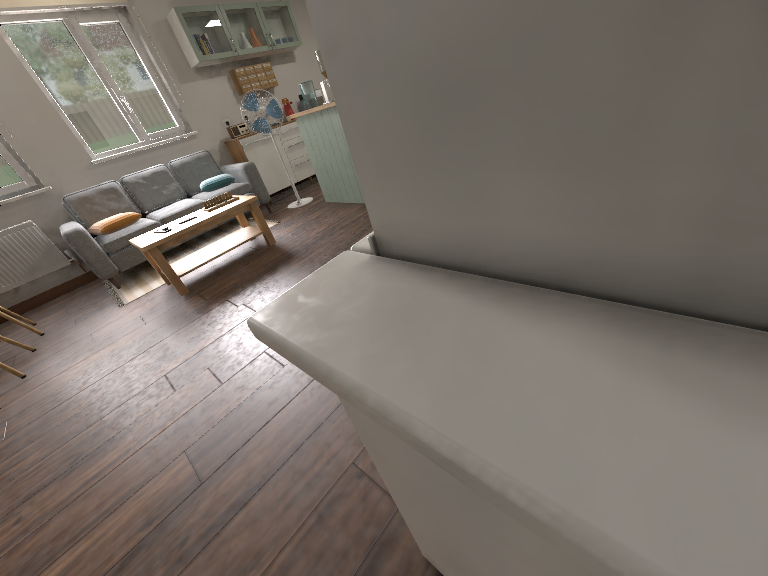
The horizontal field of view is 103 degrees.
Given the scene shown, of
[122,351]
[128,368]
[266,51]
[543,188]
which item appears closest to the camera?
[543,188]

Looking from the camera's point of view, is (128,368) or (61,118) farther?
(61,118)

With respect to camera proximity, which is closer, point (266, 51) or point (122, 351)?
point (122, 351)

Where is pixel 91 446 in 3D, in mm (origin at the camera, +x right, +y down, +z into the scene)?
(-1208, 655, 1260)

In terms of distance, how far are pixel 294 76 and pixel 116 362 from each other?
4348 mm

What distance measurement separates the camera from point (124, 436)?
1258 millimetres

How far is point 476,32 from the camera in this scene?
16.5 centimetres

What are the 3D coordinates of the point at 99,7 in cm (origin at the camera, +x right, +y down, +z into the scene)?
(-273.9, -270.1, 293.7)

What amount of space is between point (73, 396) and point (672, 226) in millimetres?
2349

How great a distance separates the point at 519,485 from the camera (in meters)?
0.126

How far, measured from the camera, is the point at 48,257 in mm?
2938

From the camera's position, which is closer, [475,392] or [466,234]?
[475,392]

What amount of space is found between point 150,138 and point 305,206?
1.862 metres

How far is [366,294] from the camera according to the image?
0.896ft

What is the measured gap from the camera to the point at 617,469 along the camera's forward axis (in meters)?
0.121

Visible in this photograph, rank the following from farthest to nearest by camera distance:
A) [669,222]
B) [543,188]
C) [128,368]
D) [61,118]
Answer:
1. [61,118]
2. [128,368]
3. [543,188]
4. [669,222]

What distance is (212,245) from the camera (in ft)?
8.881

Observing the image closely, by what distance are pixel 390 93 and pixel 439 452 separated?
0.760 feet

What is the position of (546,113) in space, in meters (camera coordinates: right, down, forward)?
(0.088, -0.094, 0.165)

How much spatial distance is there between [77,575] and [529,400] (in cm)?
139.6

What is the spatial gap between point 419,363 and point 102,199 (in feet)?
13.277

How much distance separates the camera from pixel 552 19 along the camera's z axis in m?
0.143

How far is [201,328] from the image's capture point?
1.829 meters
